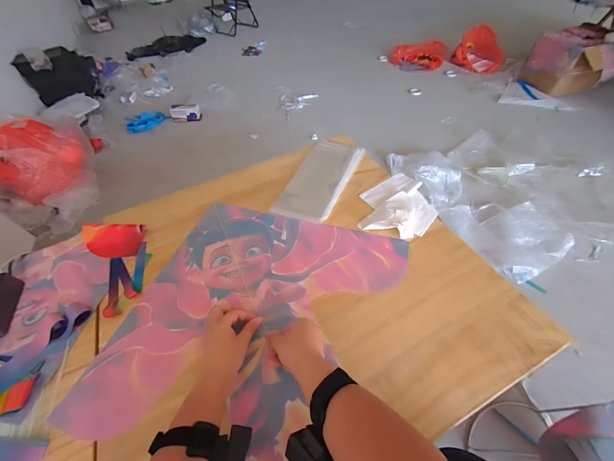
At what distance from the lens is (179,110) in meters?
1.920

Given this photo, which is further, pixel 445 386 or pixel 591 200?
pixel 591 200

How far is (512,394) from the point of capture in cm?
82.1

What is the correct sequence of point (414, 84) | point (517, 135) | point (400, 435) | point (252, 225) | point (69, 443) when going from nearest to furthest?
point (400, 435) → point (69, 443) → point (252, 225) → point (517, 135) → point (414, 84)

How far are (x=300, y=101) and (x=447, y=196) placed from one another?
132.1 cm

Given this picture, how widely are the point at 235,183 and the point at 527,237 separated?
1204mm

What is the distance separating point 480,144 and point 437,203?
537mm

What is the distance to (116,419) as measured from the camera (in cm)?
43.3

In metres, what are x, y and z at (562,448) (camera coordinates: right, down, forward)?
(0.437, 0.372, 0.448)

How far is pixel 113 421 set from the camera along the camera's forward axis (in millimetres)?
432

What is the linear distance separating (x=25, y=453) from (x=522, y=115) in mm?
2281

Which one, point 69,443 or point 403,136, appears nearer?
point 69,443

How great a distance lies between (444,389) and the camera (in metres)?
0.419

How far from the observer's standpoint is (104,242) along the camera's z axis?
24.54 inches

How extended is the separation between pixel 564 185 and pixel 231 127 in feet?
6.447

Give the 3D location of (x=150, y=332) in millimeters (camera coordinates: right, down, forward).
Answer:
(-308, 200, 515)

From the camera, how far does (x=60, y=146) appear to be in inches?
54.30

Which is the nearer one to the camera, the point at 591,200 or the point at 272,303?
the point at 272,303

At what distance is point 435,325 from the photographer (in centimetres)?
49.2

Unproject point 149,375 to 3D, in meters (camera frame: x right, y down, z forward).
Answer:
(-0.283, 0.261, 0.471)

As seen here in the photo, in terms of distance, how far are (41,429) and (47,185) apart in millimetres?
1456

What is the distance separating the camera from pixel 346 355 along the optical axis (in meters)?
0.468

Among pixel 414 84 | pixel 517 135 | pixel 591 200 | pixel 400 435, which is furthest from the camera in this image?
pixel 414 84
